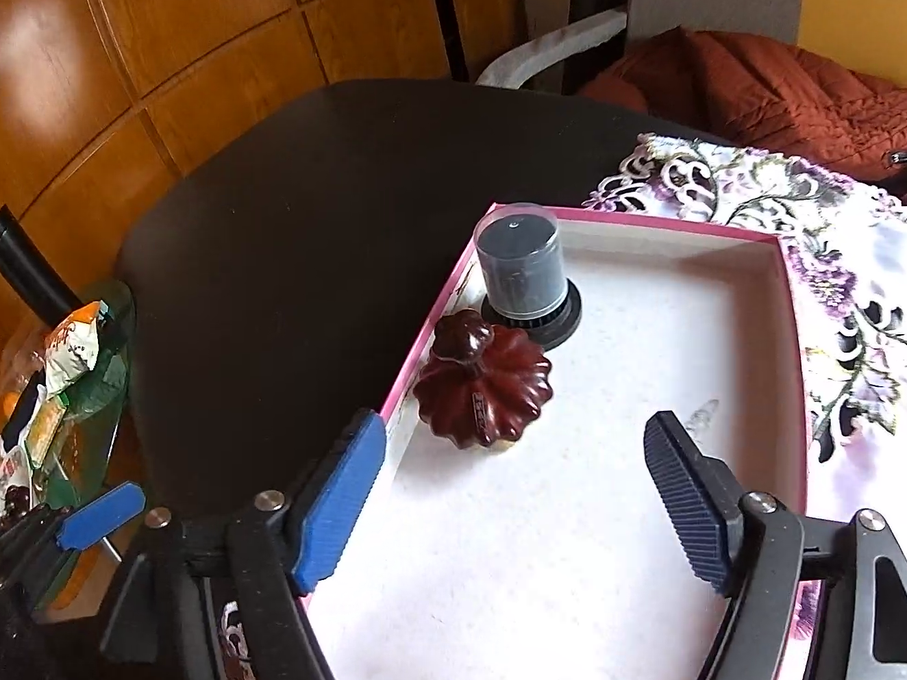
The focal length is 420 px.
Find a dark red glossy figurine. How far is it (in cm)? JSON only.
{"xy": [483, 383], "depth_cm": 17.9}
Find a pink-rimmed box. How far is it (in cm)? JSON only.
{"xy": [522, 578], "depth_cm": 15.4}
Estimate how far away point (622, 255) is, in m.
0.262
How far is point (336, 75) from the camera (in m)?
0.811
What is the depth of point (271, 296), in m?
0.303
